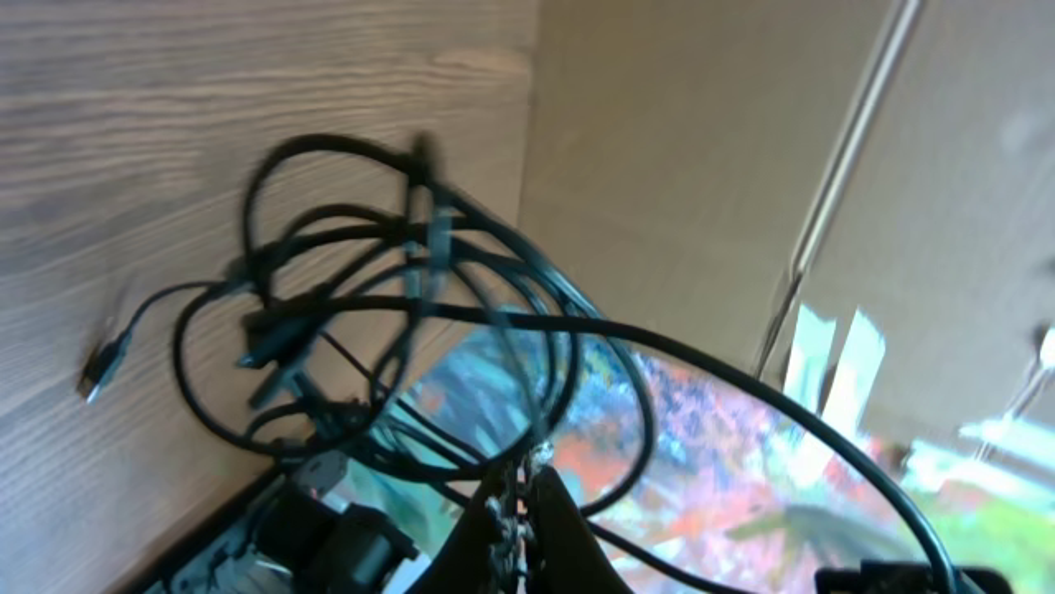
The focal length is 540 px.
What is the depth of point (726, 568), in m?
1.051
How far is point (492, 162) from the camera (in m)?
0.762
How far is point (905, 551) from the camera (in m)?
0.866
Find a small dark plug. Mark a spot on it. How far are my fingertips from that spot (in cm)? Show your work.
Where the fingertips would meet: pixel (524, 487), depth ≈ 9.5 cm
Small dark plug: pixel (107, 353), depth ≈ 35.2 cm
Forward = object depth - fingertip depth = 35.2 - 9.5 = 25.7 cm
Right of the fingertips ≈ -27.9 cm
Down from the fingertips ≈ 0.3 cm
Total distance = √(forward² + right² + down²) = √(25.7² + (-27.9)² + 0.3²) = 37.9 cm
